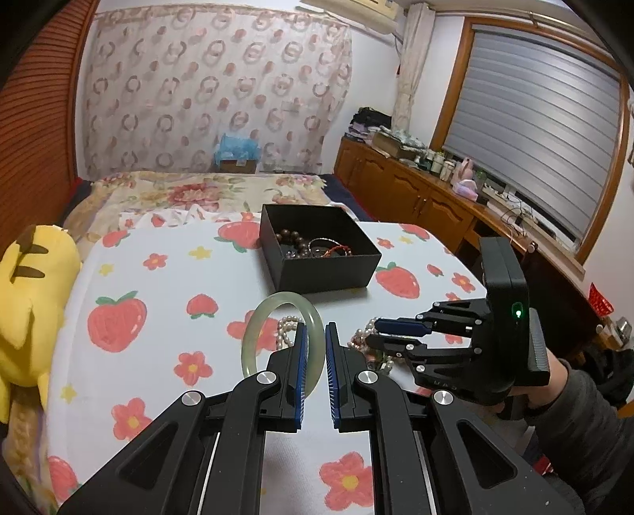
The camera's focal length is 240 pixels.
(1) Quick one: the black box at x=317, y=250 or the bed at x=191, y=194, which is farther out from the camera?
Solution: the bed
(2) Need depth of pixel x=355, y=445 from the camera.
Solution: 16.7 cm
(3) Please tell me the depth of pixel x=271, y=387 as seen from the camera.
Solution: 7.4 cm
